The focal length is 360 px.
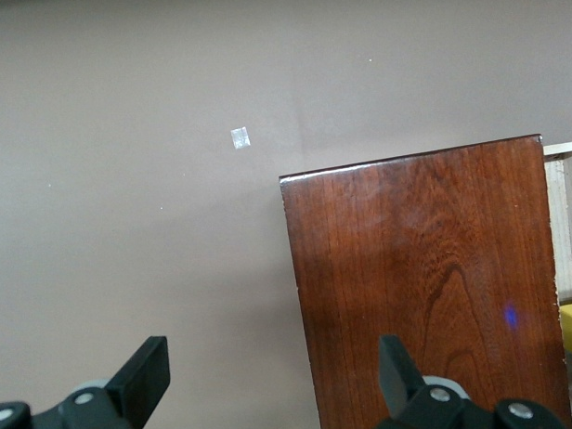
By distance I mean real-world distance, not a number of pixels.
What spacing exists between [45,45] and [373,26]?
0.506m

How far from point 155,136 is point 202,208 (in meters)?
0.134

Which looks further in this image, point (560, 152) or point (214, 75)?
point (214, 75)

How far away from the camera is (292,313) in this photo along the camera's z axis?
0.578 meters

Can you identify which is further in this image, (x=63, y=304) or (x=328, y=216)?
(x=63, y=304)

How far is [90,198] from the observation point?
0.573 meters

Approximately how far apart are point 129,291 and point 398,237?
17.45 inches

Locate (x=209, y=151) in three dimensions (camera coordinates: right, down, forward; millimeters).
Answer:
(-120, -98, 563)

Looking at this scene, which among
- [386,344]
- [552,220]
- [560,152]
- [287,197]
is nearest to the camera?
[386,344]

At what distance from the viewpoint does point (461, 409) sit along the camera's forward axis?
0.098 metres

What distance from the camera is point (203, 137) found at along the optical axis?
1.843 feet

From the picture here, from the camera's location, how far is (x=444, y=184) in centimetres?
35.0

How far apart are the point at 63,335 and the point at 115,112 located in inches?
14.82

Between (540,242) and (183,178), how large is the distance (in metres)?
0.473

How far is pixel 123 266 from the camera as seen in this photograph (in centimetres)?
58.0

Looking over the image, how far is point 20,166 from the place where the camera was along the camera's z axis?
1.877ft

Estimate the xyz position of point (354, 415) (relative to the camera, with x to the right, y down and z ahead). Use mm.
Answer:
(71, 208, 367)

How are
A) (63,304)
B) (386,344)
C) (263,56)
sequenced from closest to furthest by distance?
(386,344) → (263,56) → (63,304)

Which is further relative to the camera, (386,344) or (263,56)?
(263,56)

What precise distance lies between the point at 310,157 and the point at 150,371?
18.11 inches

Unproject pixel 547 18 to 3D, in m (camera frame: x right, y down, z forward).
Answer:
(0.389, -0.292, 0.537)

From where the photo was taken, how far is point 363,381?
365mm

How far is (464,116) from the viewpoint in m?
0.550
